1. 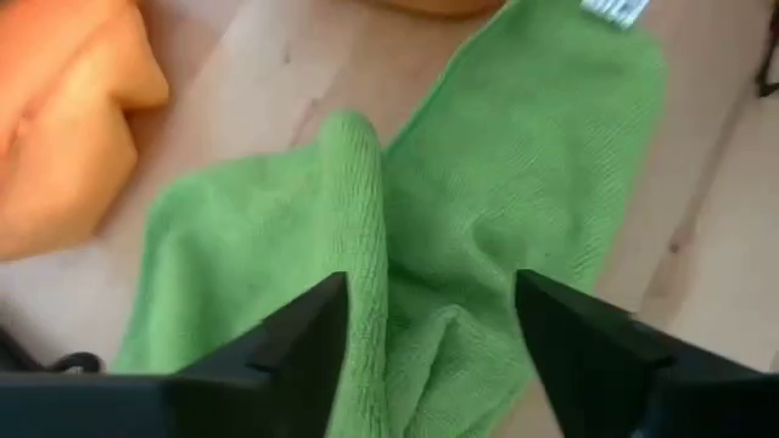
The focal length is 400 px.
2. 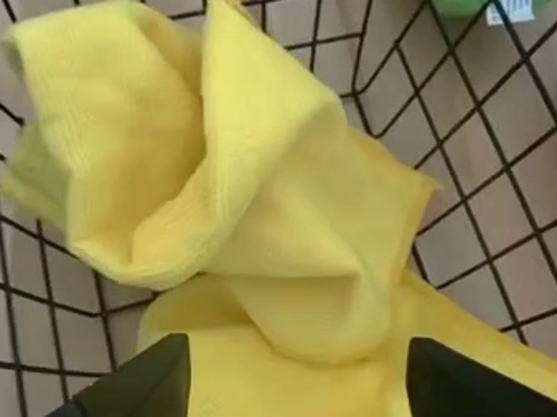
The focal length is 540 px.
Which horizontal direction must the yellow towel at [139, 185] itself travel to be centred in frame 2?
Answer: right
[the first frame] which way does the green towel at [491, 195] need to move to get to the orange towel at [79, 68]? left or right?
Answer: left
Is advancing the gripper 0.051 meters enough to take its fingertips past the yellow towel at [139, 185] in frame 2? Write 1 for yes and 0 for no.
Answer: 0
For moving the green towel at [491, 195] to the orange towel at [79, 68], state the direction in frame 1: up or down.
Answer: up
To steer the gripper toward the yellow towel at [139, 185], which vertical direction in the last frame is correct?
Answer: up
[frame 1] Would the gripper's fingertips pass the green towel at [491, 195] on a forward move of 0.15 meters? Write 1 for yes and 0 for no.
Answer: 1
